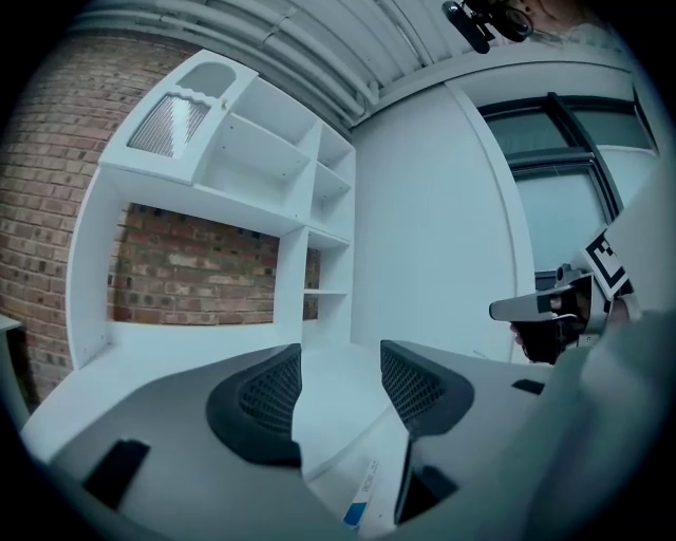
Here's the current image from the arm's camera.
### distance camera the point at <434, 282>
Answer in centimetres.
Around 80.6 cm.

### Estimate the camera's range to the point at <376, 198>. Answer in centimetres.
Somewhere near 114.0 cm.

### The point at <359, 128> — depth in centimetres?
Approximately 136.8 cm.

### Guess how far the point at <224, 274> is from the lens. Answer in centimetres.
That's 61.6 cm.

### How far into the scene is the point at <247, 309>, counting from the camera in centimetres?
Roughly 68.3 cm from the viewpoint.

